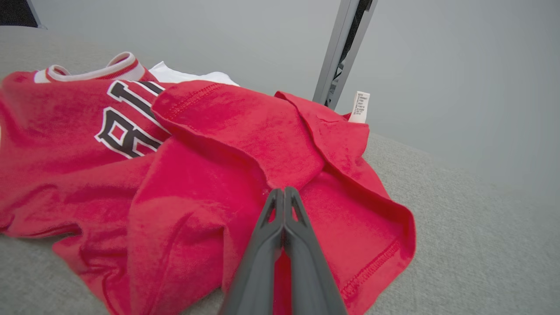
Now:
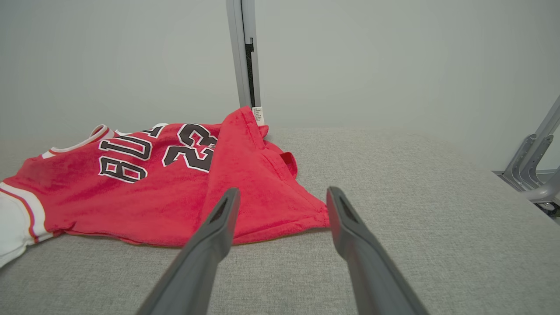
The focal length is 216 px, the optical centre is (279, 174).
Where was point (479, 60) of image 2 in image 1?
out of view
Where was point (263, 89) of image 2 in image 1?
[357, 65]
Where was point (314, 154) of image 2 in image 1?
[433, 212]
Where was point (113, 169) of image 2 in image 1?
[119, 138]
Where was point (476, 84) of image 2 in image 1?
out of view
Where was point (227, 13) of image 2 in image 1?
out of view
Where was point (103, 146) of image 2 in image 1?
[115, 91]
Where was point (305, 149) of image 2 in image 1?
[417, 195]
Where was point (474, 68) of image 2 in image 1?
out of view
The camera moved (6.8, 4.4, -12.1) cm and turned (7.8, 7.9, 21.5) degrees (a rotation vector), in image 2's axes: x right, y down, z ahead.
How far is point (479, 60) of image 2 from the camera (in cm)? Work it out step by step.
Match in image 1: out of view, so can't triangulate
Estimated depth ≈ 60.1 cm
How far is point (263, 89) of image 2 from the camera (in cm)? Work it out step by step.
Match in image 1: (357, 65)
Lens distortion: small
With the camera's turn undone = (357, 65) rotated by (-7.8, -7.9, -21.5) degrees = (286, 88)
Parallax in x = 286 - 263 = 23 px
Pixels from centre = 286 - 279 = 7 px
Depth = (focal length × move right - pixels from centre × move ahead) / parallax = (216 × 6.8 - 7 × (-12.1)) / 23 = (1468.8 - (-84.7)) / 23 = 1553.5 / 23 = 67.5 cm
